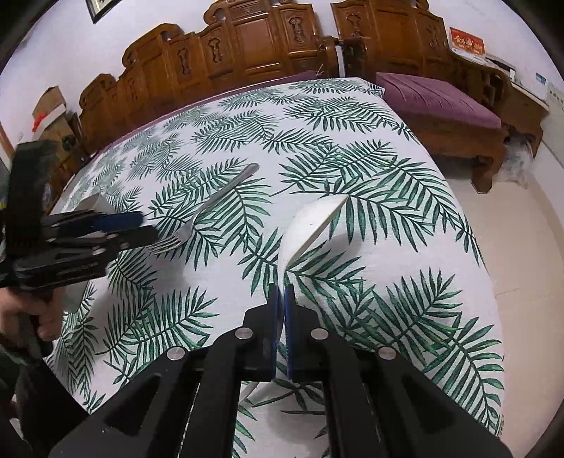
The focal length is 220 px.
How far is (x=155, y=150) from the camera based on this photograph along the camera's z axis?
435mm

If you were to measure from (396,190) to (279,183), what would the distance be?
0.445ft

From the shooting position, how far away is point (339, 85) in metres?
0.445

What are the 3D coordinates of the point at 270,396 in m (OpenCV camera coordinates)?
(-0.007, 0.113, 0.125)

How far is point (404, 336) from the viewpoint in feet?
0.422

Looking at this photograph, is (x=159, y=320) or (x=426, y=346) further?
(x=159, y=320)

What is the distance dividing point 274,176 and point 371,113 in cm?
23.3

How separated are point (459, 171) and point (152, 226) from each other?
1143 mm

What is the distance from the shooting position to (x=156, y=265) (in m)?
0.219

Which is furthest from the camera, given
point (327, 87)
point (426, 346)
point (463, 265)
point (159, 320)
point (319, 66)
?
point (319, 66)

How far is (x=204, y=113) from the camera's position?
51.0cm

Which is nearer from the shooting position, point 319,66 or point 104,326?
point 104,326

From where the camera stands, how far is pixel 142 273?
217mm

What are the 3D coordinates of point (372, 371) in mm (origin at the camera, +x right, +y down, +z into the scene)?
(34, 49, 63)

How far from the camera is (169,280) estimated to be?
0.668 ft

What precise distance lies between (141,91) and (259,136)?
4.771 ft

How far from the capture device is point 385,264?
16.6 centimetres
